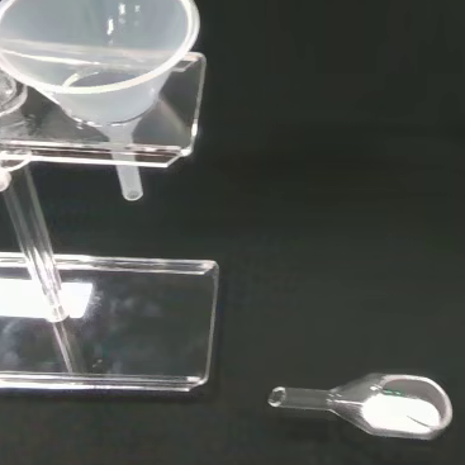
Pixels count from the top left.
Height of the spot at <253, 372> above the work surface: 0mm
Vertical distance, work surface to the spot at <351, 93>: 0mm
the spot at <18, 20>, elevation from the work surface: 216mm
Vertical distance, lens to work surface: 416mm
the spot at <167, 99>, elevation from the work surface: 185mm
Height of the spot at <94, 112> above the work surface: 195mm
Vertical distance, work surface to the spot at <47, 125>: 180mm
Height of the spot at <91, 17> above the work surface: 207mm
